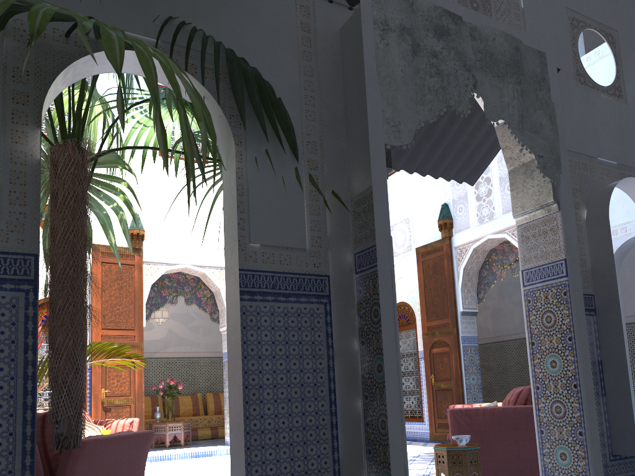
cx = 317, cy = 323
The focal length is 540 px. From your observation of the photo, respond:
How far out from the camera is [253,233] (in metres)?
2.19

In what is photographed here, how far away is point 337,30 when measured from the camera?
2.57 metres

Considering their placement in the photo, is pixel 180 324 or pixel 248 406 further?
pixel 180 324

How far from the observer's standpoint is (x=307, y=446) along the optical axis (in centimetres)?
218

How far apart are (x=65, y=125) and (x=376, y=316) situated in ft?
4.93

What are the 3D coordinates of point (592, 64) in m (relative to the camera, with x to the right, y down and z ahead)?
(2.58, -2.44, 5.10)

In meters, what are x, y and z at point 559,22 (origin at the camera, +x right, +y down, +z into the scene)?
(1.53, -1.91, 3.44)

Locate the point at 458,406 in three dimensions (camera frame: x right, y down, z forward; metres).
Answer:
(1.14, 0.67, 4.39)

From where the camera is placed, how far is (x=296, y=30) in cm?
244

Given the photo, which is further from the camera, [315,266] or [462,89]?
[462,89]

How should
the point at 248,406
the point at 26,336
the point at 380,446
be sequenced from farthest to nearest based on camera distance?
1. the point at 380,446
2. the point at 248,406
3. the point at 26,336

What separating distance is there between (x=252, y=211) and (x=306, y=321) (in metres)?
0.50

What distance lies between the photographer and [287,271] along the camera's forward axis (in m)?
2.25

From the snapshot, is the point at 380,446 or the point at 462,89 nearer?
the point at 380,446

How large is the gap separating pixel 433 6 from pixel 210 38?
40.8 inches

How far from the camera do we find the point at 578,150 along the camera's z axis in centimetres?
334

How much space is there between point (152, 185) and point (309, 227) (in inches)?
198

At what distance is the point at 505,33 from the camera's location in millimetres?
2693

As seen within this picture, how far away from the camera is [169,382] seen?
291 inches

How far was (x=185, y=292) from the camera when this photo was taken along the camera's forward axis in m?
7.05

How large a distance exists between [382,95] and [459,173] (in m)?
1.70

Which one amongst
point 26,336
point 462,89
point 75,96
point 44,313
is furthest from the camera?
point 44,313

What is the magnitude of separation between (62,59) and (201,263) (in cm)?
502
